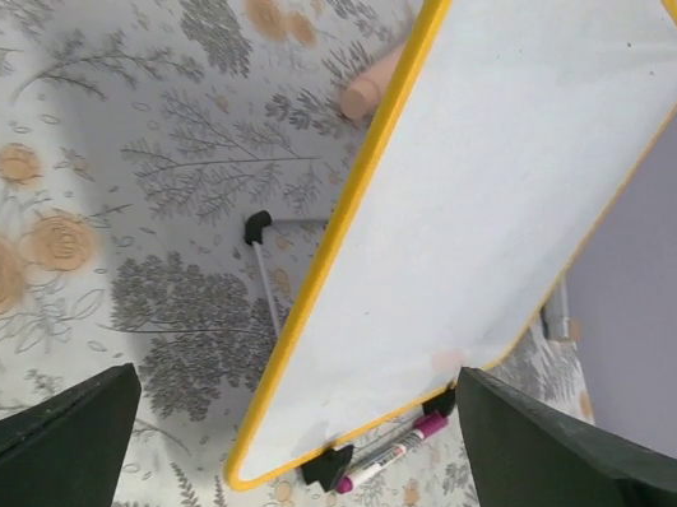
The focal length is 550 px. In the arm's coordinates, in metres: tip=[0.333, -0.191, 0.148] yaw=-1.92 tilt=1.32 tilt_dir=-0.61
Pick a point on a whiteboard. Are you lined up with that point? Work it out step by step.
Whiteboard: at (513, 218)
Going straight down, the gripper lands at: (73, 426)
Offset right in the image: about 0.174 m
Offset up in the image: about 0.120 m
Image right, in the arm's axes = (cos(yaw), sin(yaw)) = (cos(-1.92), sin(-1.92)) = (-0.342, -0.940)
Image up, in the arm's axes = (-sin(yaw), cos(yaw)) = (0.940, -0.342)
Move = offset right * image right + offset up * image up = 0.174 * (-0.342, -0.940) + 0.120 * (0.940, -0.342) = (0.053, -0.205) m
New position = tip + move = (0.333, -0.191) + (0.053, -0.205) = (0.386, -0.396) m
Distance to move = sqrt(0.053^2 + (-0.205)^2) = 0.212 m
Lined up (within 0.02 m)? 0.212 >= 0.02, so no
